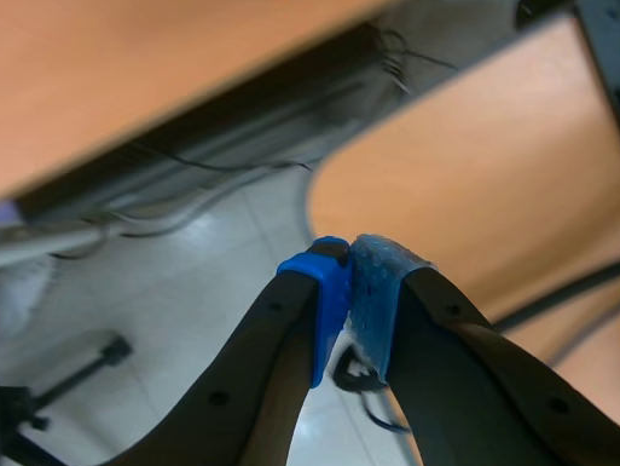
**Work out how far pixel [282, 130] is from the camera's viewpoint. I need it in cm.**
67.9 cm

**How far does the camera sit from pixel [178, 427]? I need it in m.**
0.063 m

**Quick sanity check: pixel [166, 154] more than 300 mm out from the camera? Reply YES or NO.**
YES

